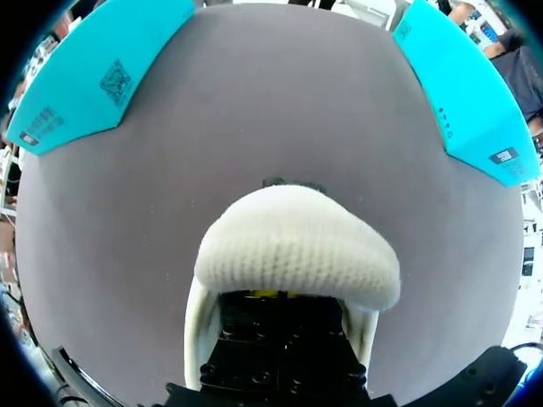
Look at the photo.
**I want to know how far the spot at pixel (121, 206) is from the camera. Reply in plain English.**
Measured from the camera, the spot at pixel (121, 206) is 14.0 centimeters away.

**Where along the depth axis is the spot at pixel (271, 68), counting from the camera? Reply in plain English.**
Relative to the camera, the spot at pixel (271, 68) sits at a depth of 17.1 centimeters.

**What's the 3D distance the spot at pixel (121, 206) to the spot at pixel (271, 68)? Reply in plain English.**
The 3D distance between the spot at pixel (121, 206) and the spot at pixel (271, 68) comes to 20.8 centimeters.

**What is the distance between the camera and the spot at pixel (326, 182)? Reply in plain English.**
Relative to the camera, the spot at pixel (326, 182) sits at a depth of 15.0 centimeters.

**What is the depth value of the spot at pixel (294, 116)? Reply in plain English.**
Relative to the camera, the spot at pixel (294, 116) sits at a depth of 16.0 centimeters.

